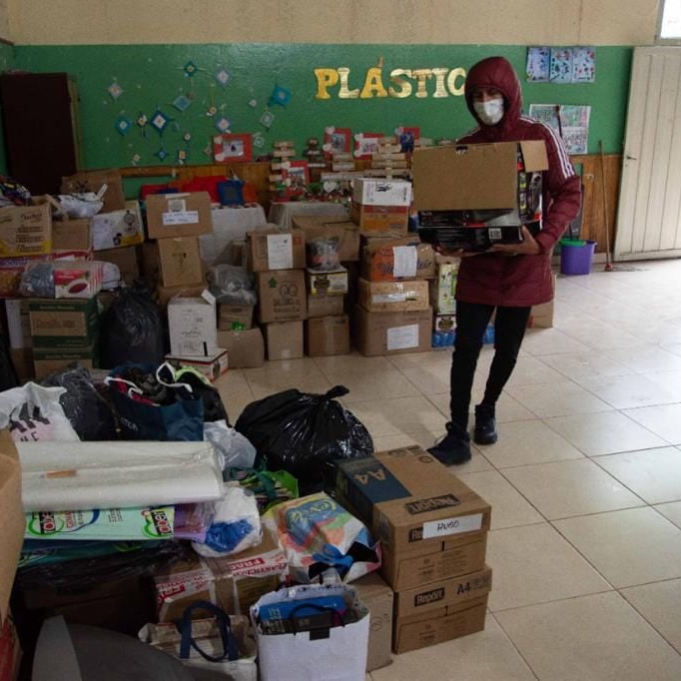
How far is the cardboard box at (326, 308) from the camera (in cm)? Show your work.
Endpoints: (307, 307), (345, 306)
Real span: about 22.6 cm
Span in pixels = sqrt((345 - 307)^2 + (307 - 306)^2) = 38 px
Focal length: about 700 px
Depth = focal length * real span / span in pixels = 700 * 22.6 / 38 = 416.3 cm
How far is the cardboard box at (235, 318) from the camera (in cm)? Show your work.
Endpoints: (217, 317), (253, 317)
Real span: about 20.8 cm
Span in pixels = 253 - 217 = 36 px
Depth = focal length * real span / span in pixels = 700 * 20.8 / 36 = 404.4 cm
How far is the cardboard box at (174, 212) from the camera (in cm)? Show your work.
Endpoints: (145, 215), (211, 215)
Real span: about 37.5 cm
Span in pixels = 211 - 145 = 66 px
Depth = focal length * real span / span in pixels = 700 * 37.5 / 66 = 397.7 cm
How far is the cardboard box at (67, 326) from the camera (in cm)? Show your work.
Endpoints: (27, 322), (98, 322)
Real span: about 34.2 cm
Span in pixels = 98 - 27 = 71 px
Depth = focal length * real span / span in pixels = 700 * 34.2 / 71 = 337.2 cm
